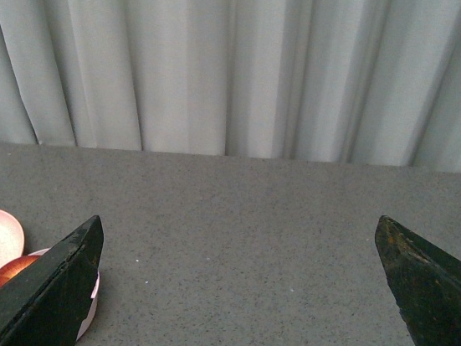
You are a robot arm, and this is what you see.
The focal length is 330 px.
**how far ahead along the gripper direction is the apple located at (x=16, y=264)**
17.1 centimetres

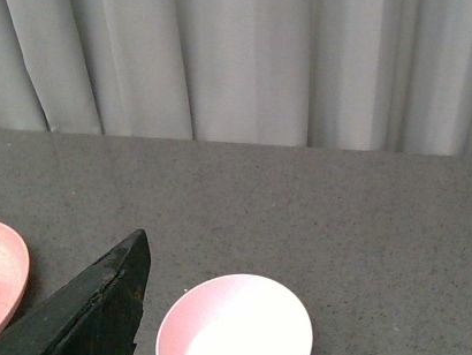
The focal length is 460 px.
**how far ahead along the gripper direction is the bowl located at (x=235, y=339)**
18.8 centimetres

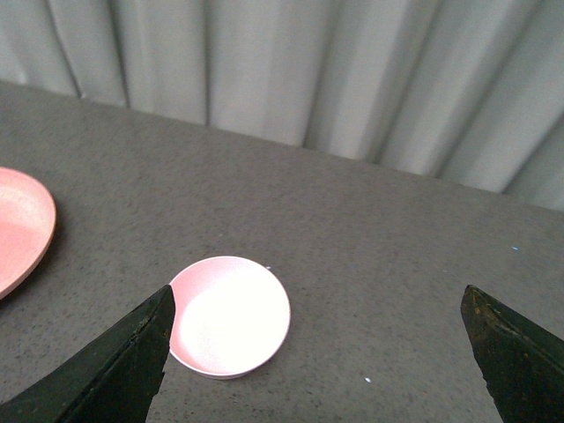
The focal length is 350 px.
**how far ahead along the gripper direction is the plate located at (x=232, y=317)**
19.2 centimetres

